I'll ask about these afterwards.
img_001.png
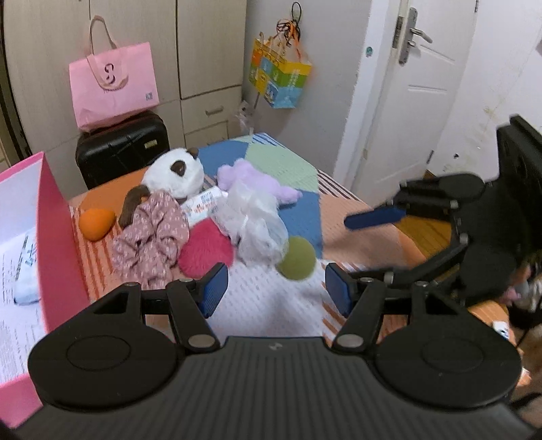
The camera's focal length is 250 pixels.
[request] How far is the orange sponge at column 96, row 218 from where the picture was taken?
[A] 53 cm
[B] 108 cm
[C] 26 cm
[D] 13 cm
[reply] C
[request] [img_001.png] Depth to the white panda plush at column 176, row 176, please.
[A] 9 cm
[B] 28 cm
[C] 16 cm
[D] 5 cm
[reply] B
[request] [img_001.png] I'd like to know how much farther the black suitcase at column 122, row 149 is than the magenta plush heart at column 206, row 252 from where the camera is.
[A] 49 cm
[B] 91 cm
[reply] A
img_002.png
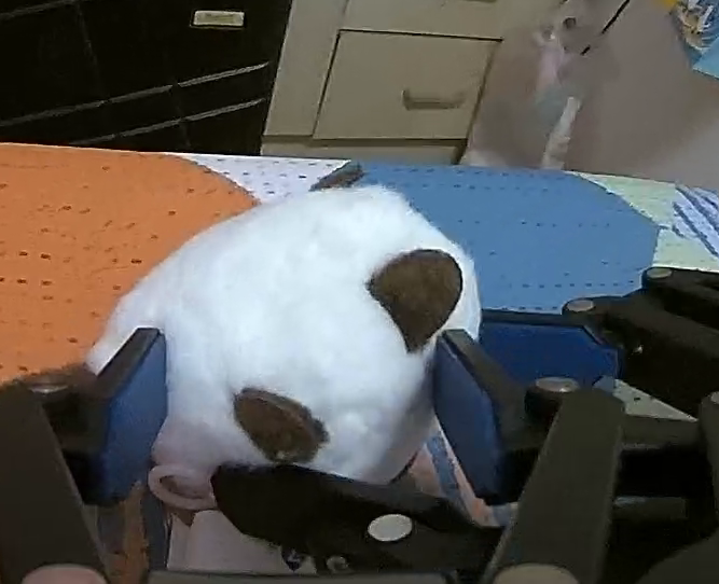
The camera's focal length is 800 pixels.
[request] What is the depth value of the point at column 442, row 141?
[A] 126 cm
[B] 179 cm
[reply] A
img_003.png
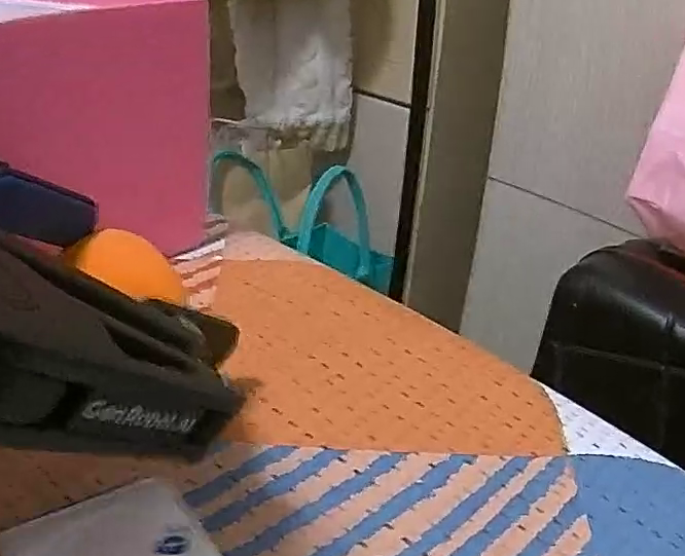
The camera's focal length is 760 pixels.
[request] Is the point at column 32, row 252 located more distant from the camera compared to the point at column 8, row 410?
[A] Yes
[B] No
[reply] A
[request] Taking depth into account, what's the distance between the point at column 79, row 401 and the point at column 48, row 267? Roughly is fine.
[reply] 3 cm
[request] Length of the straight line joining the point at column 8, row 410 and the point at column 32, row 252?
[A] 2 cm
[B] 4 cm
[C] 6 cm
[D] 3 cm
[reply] B
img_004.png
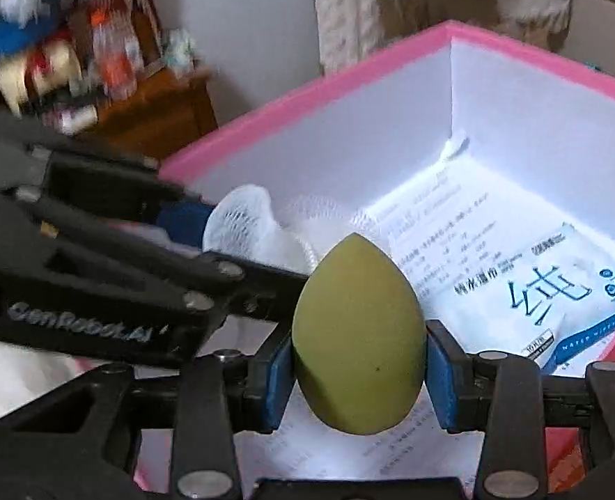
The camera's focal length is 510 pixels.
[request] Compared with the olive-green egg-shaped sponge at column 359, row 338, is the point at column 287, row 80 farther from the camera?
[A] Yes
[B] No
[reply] A
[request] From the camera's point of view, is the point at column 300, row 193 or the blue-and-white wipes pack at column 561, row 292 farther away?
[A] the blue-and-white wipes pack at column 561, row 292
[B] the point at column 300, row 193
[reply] B
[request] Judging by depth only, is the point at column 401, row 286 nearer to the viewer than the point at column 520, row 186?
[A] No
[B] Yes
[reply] B
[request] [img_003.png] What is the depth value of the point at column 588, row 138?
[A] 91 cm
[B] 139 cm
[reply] A
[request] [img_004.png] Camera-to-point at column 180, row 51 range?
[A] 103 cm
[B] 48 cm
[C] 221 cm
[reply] A
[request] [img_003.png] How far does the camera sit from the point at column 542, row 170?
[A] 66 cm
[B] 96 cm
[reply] B
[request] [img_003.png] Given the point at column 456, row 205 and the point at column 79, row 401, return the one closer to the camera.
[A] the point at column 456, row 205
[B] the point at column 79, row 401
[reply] B
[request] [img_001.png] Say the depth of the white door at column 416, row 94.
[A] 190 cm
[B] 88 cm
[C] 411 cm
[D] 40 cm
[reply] B
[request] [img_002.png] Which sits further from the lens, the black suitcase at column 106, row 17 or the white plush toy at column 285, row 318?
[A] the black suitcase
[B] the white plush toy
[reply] A
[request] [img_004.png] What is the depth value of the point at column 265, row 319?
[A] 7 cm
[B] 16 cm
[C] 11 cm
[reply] B
